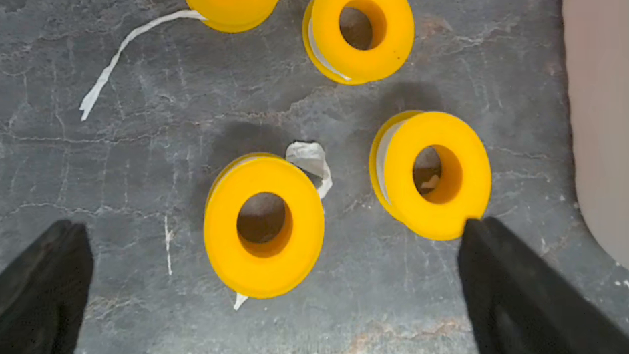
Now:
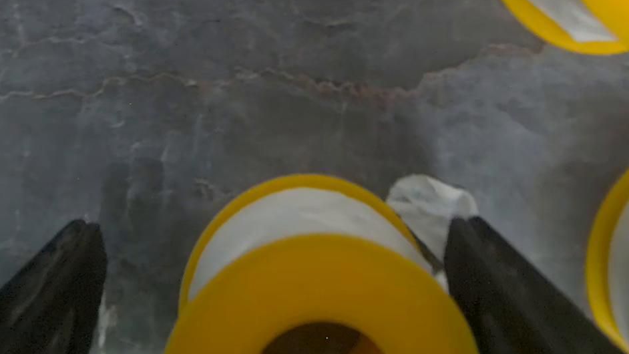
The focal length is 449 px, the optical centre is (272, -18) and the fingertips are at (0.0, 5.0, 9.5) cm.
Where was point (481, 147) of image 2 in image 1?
[319, 130]
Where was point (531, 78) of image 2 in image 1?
[334, 98]
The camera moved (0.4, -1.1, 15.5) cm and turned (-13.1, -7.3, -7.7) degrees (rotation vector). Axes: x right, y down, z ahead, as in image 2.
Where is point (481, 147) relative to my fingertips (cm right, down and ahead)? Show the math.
Same point in image 1: (319, 130)
Lens distortion: small
Corrected for the turn = (319, 130) rotated by (13.1, 7.3, 7.7) degrees = (361, 33)
Parallax in x = 361 - 481 = -120 px
Pixels from centre = 361 - 272 = 89 px
Depth = (focal length × move right - pixels from centre × move ahead) / parallax = (449 × 0.4 - 89 × 15.5) / (-120) = (179.6 - 1379.5) / (-120) = -1199.9 / (-120) = 10.0 cm
Right of the camera ≈ 4.7 cm
Down from the camera ≈ 3.4 cm
Offset = (right, down, depth) - fingertips = (4.7, 3.4, 10.0) - (0.0, 5.0, 9.5) = (4.7, -1.6, 0.5) cm
Would the fingertips close on that exact spot? maybe
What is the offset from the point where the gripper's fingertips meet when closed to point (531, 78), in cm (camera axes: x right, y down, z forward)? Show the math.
Same point in image 1: (334, 98)
Lens distortion: small
Corrected for the turn = (334, 98) rotated by (13.1, 7.3, 7.7) degrees = (381, 5)
Parallax in x = 381 - 531 = -150 px
Pixels from centre = 381 - 272 = 109 px
Depth = (focal length × move right - pixels from centre × move ahead) / parallax = (449 × 0.4 - 109 × 15.5) / (-150) = (179.6 - 1689.5) / (-150) = -1509.9 / (-150) = 10.1 cm
Right of the camera ≈ 5.8 cm
Down from the camera ≈ 2.0 cm
Offset = (right, down, depth) - fingertips = (5.8, 2.0, 10.1) - (0.0, 5.0, 9.5) = (5.8, -3.0, 0.6) cm
Would the fingertips close on that exact spot? no
